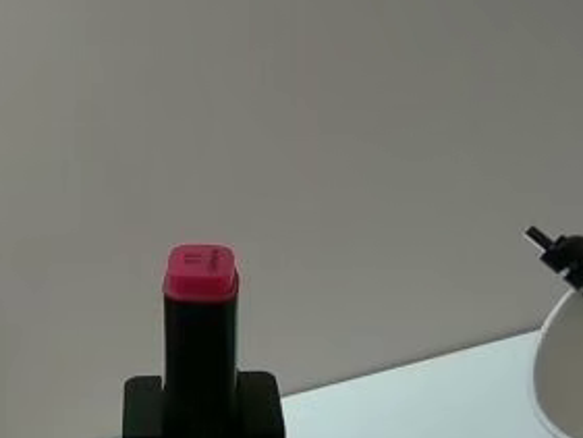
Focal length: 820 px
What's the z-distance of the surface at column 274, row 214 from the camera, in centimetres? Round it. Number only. 51
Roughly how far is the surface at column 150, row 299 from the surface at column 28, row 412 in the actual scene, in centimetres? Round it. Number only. 29
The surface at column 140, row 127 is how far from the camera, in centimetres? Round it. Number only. 50
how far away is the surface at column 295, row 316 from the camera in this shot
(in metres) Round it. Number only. 0.56
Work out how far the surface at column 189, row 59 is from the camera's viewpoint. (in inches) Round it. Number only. 18
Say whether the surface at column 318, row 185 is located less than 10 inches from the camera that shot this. nope
